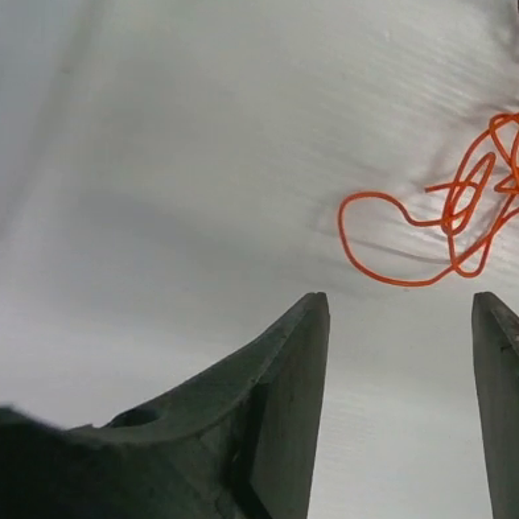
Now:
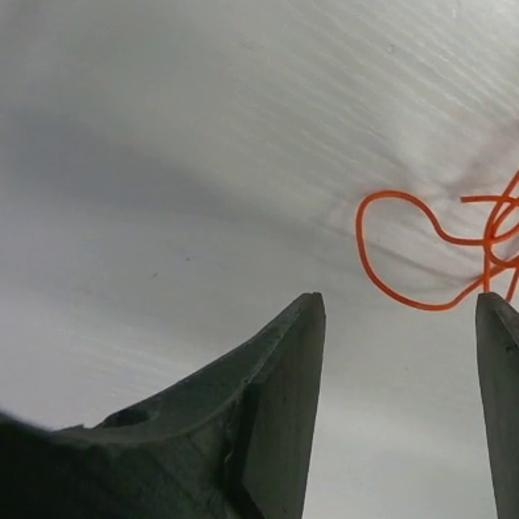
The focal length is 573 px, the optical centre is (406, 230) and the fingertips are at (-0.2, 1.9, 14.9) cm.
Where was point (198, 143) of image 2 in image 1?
[205, 178]
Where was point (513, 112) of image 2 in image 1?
[457, 110]
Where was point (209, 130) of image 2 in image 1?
[212, 166]
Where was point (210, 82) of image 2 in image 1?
[207, 129]
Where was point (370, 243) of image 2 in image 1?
[355, 239]
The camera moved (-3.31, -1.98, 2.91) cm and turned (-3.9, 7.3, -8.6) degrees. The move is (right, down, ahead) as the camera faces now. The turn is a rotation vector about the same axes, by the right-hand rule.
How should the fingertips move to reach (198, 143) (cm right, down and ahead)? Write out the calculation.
Match in image 1: (205, 178)
Lens distortion: small
Without the rotation = (205, 178) rotated by (3.9, -7.3, 8.6) degrees = (130, 97)
Parallax in x = 130 - 198 = -68 px
Pixels from centre = 130 - 406 = -276 px
Depth = (focal length × move right - pixels from centre × move ahead) / parallax = (573 × (-3.31) - (-276) × 2.91) / (-68) = (-1896.63 - (-803.16)) / (-68) = -1093.47 / (-68) = 16.1 cm
Right of the camera = (x - centre x) × depth / focal length = (198 - 406) × 16.1 / 573 = -5.8 cm
Down from the camera = (y - centre y) × depth / focal length = (143 - 230) × 16.1 / 573 = -2.4 cm
Offset = (right, down, depth) - fingertips = (-5.8, -2.4, 16.1) - (-0.2, 1.9, 14.9) = (-5.6, -4.3, 1.2) cm
Between the fingers? no
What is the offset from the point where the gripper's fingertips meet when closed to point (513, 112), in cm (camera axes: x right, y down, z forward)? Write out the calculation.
Match in image 1: (457, 110)
Lens distortion: small
Without the rotation = (457, 110) rotated by (3.9, -7.3, 8.6) degrees = (405, 73)
Parallax in x = 405 - 513 = -108 px
Pixels from centre = 405 - 406 = -1 px
Depth = (focal length × move right - pixels from centre × move ahead) / parallax = (573 × (-3.31) - (-1) × 2.91) / (-108) = (-1896.63 - (-2.91)) / (-108) = -1893.72 / (-108) = 17.5 cm
Right of the camera = (x - centre x) × depth / focal length = (513 - 406) × 17.5 / 573 = 3.3 cm
Down from the camera = (y - centre y) × depth / focal length = (112 - 230) × 17.5 / 573 = -3.6 cm
Offset = (right, down, depth) - fingertips = (3.3, -3.6, 17.5) - (-0.2, 1.9, 14.9) = (3.5, -5.5, 2.6) cm
Between the fingers? no
